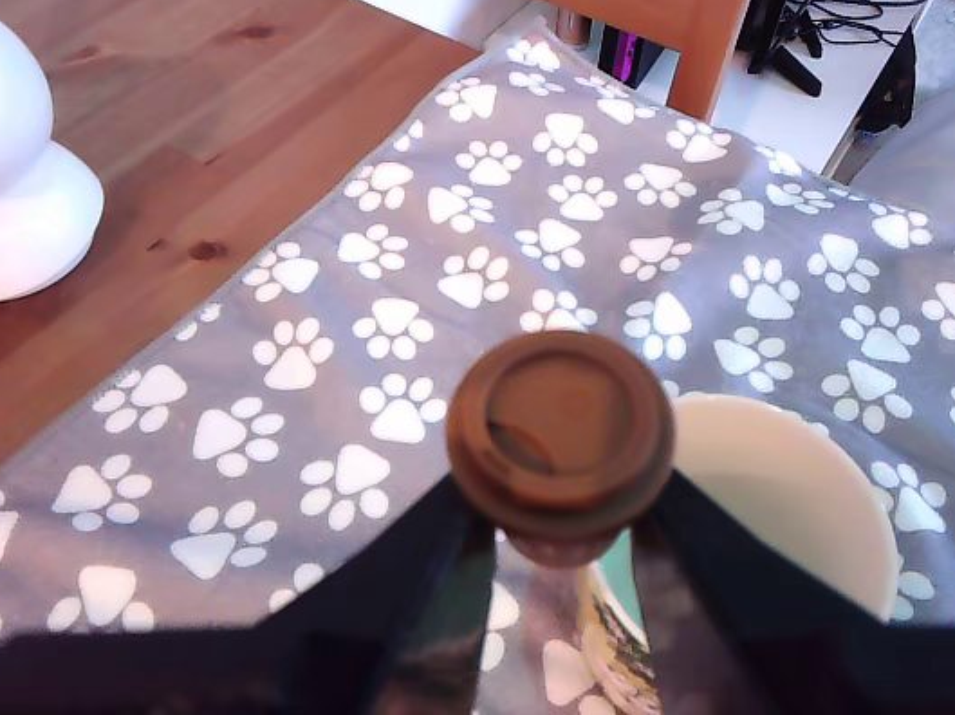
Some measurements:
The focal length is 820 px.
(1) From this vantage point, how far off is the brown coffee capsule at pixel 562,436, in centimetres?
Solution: 9.7
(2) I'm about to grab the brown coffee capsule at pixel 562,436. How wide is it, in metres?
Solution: 0.027
